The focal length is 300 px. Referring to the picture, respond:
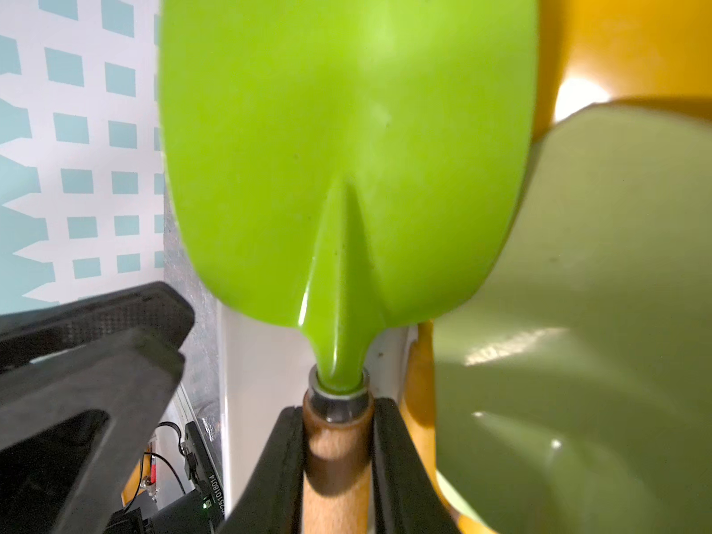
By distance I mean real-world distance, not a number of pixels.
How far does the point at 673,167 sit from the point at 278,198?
0.08 meters

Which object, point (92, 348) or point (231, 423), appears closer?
point (92, 348)

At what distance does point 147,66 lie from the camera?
340mm

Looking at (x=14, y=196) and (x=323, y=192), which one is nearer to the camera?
(x=323, y=192)

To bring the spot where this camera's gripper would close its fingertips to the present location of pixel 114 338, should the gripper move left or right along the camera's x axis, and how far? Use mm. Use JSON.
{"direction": "left", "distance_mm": 50}

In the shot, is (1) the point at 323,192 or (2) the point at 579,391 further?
(2) the point at 579,391

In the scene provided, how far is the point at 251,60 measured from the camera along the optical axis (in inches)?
2.09

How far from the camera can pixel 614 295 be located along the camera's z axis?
7.6cm

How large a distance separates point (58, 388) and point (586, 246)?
124 mm

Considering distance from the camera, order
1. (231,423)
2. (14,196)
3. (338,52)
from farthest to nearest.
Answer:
1. (14,196)
2. (231,423)
3. (338,52)

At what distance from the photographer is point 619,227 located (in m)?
0.07

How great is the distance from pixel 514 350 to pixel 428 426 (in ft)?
0.12

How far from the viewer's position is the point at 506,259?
0.285 feet

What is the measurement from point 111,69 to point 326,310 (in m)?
0.43

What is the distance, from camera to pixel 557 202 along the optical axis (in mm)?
78

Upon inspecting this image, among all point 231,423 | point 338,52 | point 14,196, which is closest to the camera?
point 338,52

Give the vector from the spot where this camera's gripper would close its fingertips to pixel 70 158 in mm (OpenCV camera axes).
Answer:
(-340, -171, 241)

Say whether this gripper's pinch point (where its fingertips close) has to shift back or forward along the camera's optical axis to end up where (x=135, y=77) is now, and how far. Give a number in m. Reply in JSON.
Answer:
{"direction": "forward", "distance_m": 0.243}

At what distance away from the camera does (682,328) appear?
70 millimetres

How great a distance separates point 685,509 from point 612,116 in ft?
0.28

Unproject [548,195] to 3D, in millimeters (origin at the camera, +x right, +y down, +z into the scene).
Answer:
(48, -17, 78)

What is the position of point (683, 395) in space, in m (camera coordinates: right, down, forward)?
(0.073, 0.027, 0.073)

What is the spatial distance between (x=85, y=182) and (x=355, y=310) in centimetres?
45.9

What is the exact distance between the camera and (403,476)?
0.07 m

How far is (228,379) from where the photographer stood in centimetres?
9.6

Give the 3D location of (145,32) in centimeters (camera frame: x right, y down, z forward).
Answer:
(-24.5, -25.4, 32.6)

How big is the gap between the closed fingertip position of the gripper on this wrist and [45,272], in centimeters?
49.4
